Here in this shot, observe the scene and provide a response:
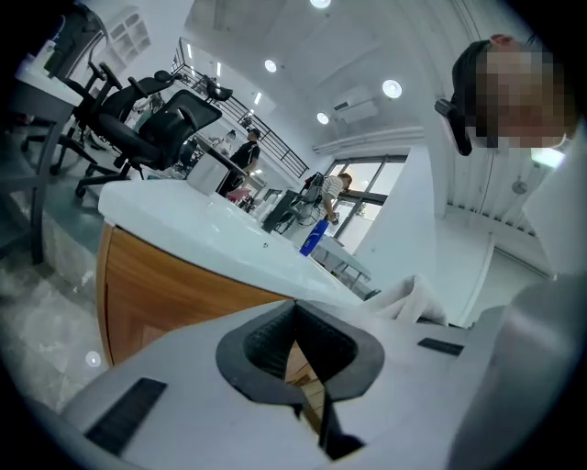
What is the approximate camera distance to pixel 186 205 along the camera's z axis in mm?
189

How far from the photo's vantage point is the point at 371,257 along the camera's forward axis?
270.2cm

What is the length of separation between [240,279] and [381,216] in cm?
356.5

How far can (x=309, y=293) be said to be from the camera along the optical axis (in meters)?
0.218

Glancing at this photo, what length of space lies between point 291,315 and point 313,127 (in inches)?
286.39

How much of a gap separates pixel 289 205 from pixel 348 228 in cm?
375.5

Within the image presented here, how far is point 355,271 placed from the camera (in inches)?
90.26

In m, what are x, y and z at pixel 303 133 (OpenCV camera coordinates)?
(0.439, -4.698, 5.640)

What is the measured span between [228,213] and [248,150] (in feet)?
7.770

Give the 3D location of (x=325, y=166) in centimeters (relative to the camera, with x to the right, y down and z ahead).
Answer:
(145.8, -314.5, 599.3)

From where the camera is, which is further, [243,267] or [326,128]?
[326,128]

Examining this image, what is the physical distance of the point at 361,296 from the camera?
229.9 centimetres

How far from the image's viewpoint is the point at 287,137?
17.950 feet

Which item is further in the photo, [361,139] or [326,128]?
[326,128]

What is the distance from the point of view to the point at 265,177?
5925 millimetres

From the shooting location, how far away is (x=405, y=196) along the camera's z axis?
267.9 centimetres

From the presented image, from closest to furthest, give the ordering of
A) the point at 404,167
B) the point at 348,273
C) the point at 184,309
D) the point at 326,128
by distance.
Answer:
the point at 184,309 → the point at 348,273 → the point at 404,167 → the point at 326,128
